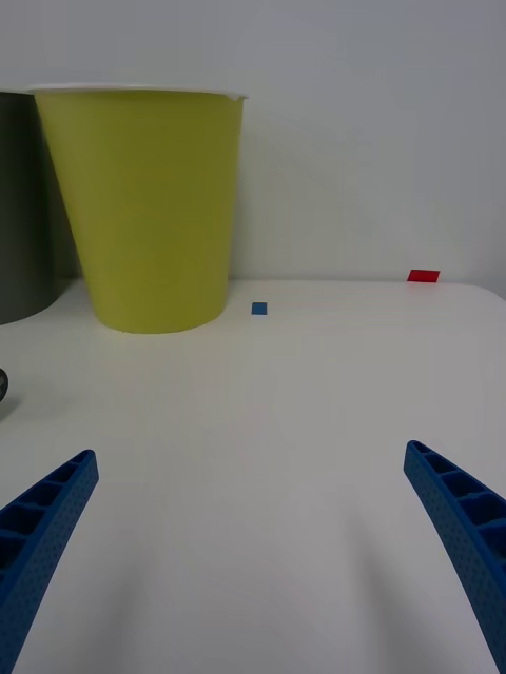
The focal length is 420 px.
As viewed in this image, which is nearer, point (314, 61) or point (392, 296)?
point (314, 61)

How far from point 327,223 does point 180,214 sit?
9.95 inches

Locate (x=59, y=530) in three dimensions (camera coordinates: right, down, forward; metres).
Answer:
(-0.055, 0.055, 0.116)

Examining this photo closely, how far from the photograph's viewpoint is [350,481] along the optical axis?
26.9cm

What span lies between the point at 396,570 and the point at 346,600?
3.4 centimetres

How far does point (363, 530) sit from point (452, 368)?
22.3cm

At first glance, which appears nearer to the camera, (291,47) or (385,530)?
(385,530)

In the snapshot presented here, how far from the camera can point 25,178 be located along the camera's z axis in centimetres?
42.3

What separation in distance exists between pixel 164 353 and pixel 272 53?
14.18 inches

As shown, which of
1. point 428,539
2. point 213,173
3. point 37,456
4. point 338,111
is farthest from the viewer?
point 338,111

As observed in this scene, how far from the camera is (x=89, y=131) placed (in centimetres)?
33.8

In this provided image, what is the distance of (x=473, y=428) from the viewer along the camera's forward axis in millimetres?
319

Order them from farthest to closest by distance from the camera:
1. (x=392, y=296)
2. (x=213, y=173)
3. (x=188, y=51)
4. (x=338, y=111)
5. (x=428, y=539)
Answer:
(x=392, y=296) → (x=338, y=111) → (x=188, y=51) → (x=213, y=173) → (x=428, y=539)

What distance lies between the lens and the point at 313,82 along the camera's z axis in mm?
482

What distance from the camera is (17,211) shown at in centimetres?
42.6

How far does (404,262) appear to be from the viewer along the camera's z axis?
60.5cm

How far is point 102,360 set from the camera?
396mm

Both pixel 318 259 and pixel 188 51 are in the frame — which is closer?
pixel 188 51

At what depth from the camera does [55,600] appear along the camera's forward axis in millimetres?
198

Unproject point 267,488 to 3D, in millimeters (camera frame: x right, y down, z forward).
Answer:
(10, 96, 263)

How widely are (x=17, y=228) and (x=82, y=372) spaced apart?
0.183 m

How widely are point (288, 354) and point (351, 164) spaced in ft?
0.931

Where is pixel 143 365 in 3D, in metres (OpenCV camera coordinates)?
(-0.101, 0.026, 0.388)
